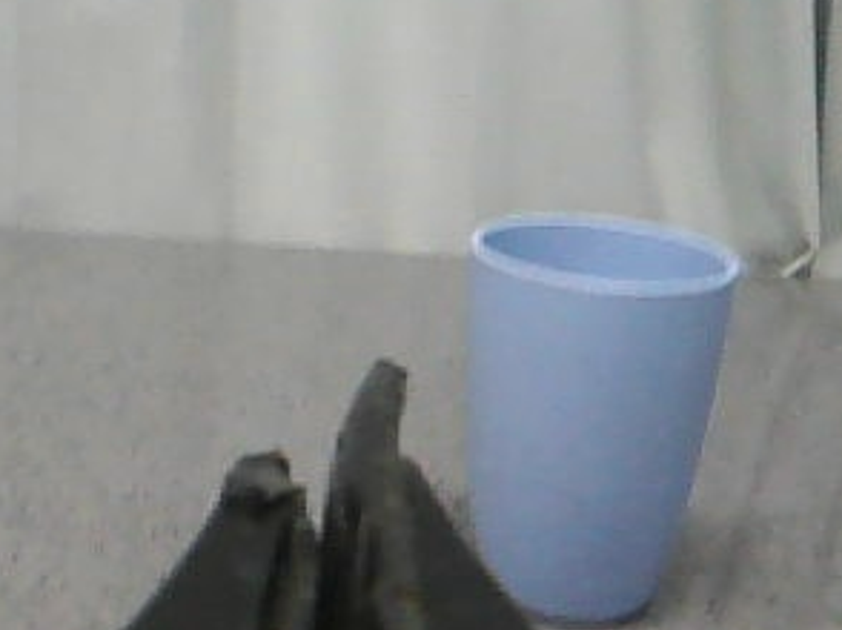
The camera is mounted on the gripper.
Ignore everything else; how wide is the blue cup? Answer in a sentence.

The real-world width of the blue cup is close to 68mm.

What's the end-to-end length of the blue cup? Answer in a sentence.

At full length, the blue cup measures close to 126mm.

